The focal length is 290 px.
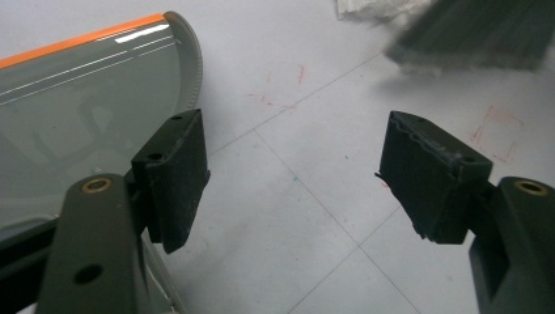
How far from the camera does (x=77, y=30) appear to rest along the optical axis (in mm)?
215

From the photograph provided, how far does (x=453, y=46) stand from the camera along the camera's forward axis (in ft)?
0.594

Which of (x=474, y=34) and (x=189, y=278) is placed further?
(x=474, y=34)

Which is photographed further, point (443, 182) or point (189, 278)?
point (189, 278)

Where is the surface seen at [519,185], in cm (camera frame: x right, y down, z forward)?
(6.1, 0.7, 7.1)

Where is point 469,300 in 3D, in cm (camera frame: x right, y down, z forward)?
(9.5, 7.1, 14.0)

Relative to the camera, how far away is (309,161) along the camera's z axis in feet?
0.570

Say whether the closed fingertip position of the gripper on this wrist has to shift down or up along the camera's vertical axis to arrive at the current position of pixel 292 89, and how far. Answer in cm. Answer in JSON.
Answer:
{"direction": "up", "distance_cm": 4.3}

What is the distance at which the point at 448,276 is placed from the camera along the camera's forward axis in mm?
145

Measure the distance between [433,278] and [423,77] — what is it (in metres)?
0.146

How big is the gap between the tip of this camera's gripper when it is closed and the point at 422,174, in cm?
4.6

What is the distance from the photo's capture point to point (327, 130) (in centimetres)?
18.7

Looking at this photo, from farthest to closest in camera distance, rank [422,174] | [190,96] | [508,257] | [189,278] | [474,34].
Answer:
[474,34], [190,96], [189,278], [422,174], [508,257]

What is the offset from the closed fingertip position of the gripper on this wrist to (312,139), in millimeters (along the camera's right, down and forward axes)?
(17, -7, 74)

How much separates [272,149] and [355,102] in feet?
0.233

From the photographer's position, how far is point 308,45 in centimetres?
22.6

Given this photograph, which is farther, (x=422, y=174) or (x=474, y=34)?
(x=474, y=34)

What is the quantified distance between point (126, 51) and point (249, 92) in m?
0.096

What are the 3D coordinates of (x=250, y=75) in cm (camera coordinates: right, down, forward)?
(-2.0, -6.0, 20.6)

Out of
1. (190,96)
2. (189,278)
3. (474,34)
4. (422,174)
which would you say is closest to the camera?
(422,174)

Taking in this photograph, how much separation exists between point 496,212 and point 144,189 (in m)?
0.090

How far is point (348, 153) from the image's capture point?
0.586 feet

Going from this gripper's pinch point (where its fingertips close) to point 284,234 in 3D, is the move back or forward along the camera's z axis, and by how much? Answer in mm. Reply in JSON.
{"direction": "forward", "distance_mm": 43}

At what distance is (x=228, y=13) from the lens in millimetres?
239

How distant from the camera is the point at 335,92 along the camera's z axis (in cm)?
20.4

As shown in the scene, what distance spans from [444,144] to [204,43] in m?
0.192

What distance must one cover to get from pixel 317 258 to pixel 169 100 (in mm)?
135
